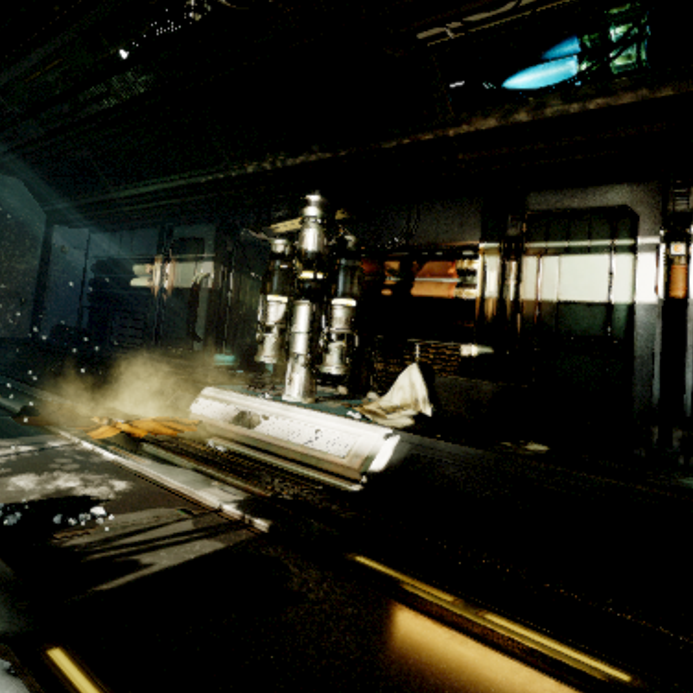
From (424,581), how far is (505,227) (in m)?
4.73

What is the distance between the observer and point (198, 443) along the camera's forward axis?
5982mm

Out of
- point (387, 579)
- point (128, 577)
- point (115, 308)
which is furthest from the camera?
point (115, 308)

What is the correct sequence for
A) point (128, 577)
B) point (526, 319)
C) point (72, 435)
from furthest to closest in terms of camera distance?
point (526, 319) > point (72, 435) > point (128, 577)

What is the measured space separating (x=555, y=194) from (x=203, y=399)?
472cm

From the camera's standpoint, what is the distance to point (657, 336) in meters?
5.77

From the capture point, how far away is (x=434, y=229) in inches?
296

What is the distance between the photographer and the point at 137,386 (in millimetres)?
8192

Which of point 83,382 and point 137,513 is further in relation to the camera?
point 83,382

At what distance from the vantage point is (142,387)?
8088 millimetres

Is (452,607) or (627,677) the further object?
(452,607)

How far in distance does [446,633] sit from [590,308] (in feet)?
14.4

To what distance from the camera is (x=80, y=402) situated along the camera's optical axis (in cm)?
755

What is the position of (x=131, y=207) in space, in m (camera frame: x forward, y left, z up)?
(10.55, 4.08, 2.65)

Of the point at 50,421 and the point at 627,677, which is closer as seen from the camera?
the point at 627,677

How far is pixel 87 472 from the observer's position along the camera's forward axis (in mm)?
4560

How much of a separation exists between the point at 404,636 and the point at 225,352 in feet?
27.8

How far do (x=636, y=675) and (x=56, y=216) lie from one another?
13383 mm

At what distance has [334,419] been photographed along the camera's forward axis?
604cm

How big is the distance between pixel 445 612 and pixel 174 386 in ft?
18.1

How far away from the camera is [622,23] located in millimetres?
5258

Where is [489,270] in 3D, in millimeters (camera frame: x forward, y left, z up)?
(7042, -1634, 935)

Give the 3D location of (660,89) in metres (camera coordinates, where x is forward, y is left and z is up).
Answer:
(4.81, -2.51, 2.09)
